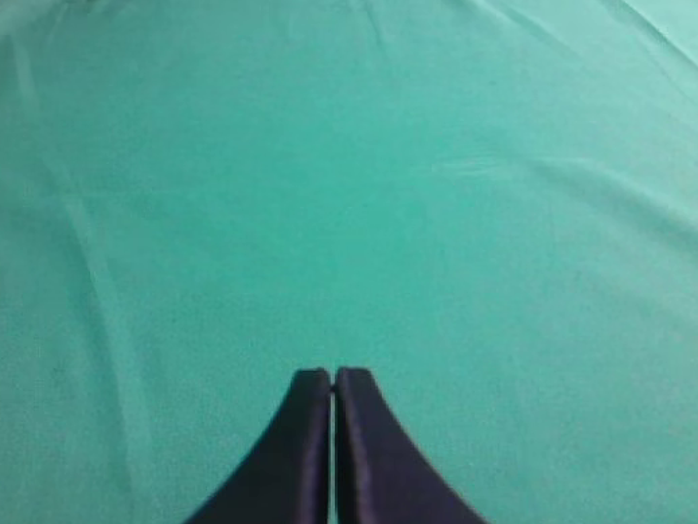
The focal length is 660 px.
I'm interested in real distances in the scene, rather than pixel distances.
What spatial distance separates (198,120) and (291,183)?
9.5 centimetres

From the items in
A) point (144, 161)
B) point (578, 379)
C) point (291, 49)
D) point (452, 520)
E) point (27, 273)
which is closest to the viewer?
point (452, 520)

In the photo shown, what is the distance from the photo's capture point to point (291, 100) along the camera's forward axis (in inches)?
17.70

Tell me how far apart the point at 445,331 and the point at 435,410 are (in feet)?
0.140

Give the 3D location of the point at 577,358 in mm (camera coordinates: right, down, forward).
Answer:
(99, 42, 295)

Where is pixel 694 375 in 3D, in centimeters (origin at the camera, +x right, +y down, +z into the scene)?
(14.6, 4.8, 28.9)

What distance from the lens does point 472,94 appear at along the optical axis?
0.452 metres

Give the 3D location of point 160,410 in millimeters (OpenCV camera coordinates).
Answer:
(-79, 62, 276)

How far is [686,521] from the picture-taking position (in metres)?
0.243

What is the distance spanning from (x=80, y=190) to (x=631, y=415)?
308 millimetres

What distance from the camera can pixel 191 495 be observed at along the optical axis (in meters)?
0.251

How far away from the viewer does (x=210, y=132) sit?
0.423 metres

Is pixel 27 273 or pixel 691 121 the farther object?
pixel 691 121

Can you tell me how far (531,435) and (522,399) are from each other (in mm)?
17

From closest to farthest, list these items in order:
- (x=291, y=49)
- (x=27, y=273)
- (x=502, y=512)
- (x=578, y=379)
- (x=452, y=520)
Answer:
(x=452, y=520) → (x=502, y=512) → (x=578, y=379) → (x=27, y=273) → (x=291, y=49)

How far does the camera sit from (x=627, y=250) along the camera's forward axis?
1.129 ft

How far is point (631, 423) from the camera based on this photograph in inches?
10.71

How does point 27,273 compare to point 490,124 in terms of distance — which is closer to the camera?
point 27,273

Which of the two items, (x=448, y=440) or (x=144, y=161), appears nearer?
(x=448, y=440)

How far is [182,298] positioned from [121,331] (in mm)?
32

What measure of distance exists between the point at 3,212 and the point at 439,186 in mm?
245

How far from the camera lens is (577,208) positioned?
36.7 cm

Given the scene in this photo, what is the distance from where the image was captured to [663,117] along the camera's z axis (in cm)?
43.4
